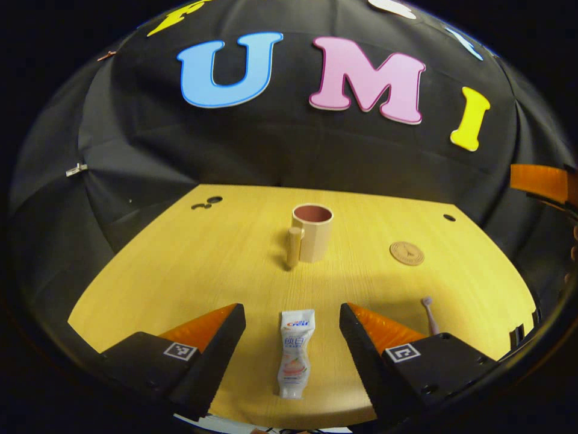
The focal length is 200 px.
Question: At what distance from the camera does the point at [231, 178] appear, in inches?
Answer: 26 inches

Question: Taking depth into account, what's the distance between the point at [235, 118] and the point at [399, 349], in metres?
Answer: 0.63 metres

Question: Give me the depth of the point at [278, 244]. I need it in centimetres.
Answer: 40 centimetres

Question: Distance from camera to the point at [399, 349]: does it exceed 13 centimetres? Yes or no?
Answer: No

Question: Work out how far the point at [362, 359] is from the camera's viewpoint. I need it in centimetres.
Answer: 8 centimetres

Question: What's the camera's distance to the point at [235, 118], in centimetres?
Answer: 49 centimetres

